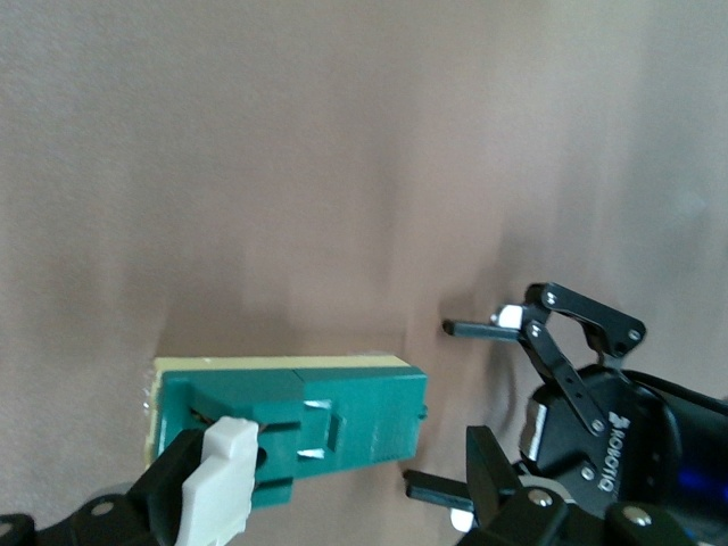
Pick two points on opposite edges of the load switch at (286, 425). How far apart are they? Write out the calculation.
Actual size ≈ 6.0 cm
Edges: (286, 357), (288, 500)
Size in pixels = √((288 - 286)² + (500 - 357)²) = 143 px
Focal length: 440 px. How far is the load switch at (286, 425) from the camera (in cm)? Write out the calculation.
Distance = focal length · actual size / size in pixels = 440 · 6.0 / 143 = 18.5 cm
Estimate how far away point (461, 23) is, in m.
0.230
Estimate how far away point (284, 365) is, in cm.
19.6
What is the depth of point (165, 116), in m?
0.166
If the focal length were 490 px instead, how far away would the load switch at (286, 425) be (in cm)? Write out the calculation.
Distance = focal length · actual size / size in pixels = 490 · 6.0 / 143 = 20.6 cm
